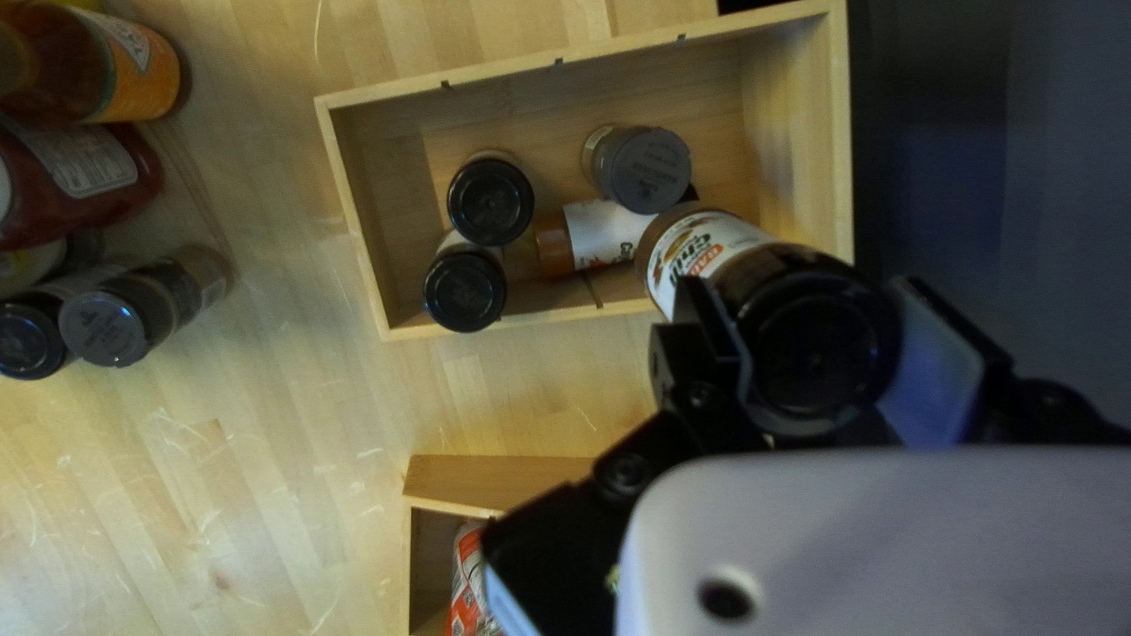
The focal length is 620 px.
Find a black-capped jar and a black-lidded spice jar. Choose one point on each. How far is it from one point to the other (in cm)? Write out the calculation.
Black-capped jar: at (489, 191), depth: about 31.1 cm
Black-lidded spice jar: at (465, 281), depth: about 32.3 cm
Gap in the image plane: about 4.7 cm
Depth gap = 32.3 - 31.1 = 1.2 cm
Straight-line distance = sqrt(gap in the image plane^2 + depth gap^2) = sqrt(4.7^2 + 1.2^2) = 4.9 cm
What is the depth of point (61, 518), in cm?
46.5
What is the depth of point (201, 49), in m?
0.382
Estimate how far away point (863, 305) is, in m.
0.142
